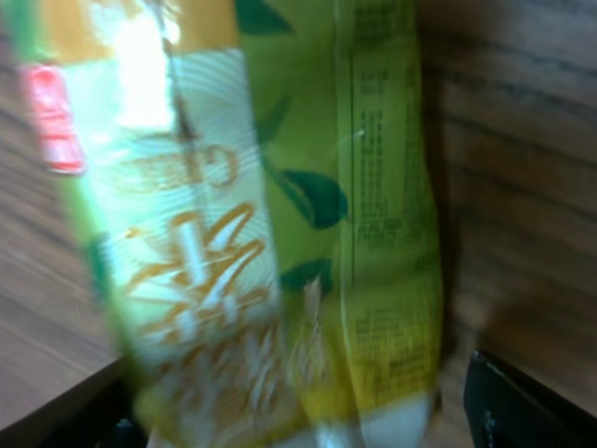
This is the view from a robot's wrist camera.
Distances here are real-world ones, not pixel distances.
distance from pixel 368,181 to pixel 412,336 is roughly 1.3in
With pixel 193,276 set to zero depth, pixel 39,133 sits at 2.0in.
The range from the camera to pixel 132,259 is 2.5in.
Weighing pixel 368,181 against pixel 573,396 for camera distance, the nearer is pixel 368,181.
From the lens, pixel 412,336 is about 3.2in away.
